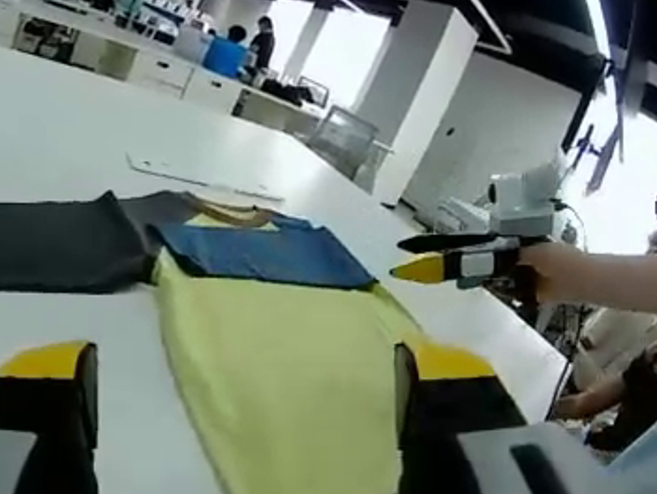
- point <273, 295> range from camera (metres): 0.42
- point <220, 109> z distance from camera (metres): 2.49
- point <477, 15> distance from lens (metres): 3.97
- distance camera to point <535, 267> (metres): 0.37
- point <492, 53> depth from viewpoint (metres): 4.78
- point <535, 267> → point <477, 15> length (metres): 4.80
